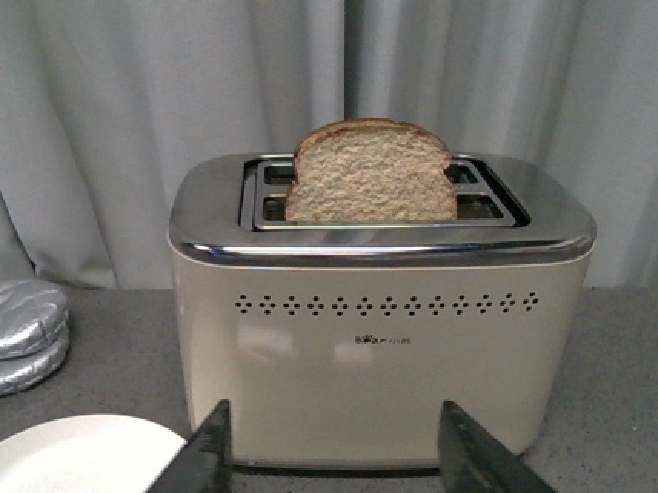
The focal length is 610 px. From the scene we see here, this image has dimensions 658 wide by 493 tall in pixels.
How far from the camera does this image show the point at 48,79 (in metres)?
0.52

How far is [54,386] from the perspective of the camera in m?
0.48

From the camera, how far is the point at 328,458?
393 mm

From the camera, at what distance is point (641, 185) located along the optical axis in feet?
1.96

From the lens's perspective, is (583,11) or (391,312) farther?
(583,11)

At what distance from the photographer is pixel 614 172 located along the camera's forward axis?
0.60m

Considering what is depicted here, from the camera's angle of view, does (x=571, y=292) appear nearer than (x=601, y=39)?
Yes

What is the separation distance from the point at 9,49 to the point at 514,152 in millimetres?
448

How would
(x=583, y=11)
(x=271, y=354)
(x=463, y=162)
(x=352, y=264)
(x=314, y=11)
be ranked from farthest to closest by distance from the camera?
(x=583, y=11) > (x=314, y=11) > (x=463, y=162) > (x=271, y=354) > (x=352, y=264)

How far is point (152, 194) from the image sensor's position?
0.58 meters

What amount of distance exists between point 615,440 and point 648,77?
0.31m

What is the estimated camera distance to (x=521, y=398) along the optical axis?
387 millimetres

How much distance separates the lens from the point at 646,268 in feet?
2.17

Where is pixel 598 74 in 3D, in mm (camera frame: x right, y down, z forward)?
(240, -154, 579)

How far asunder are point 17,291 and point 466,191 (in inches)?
15.17

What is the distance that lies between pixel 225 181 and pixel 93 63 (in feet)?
0.75

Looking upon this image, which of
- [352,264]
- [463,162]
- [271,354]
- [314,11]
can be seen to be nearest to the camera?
[352,264]

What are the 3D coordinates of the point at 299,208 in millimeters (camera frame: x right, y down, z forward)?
(-18, -22, 354)

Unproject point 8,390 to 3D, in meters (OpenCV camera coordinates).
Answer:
(-0.256, 0.115, 0.461)

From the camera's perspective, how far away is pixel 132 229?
60.0cm

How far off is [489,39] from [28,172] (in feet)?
1.39

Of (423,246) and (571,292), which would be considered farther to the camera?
(571,292)

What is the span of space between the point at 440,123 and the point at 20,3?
0.38 metres
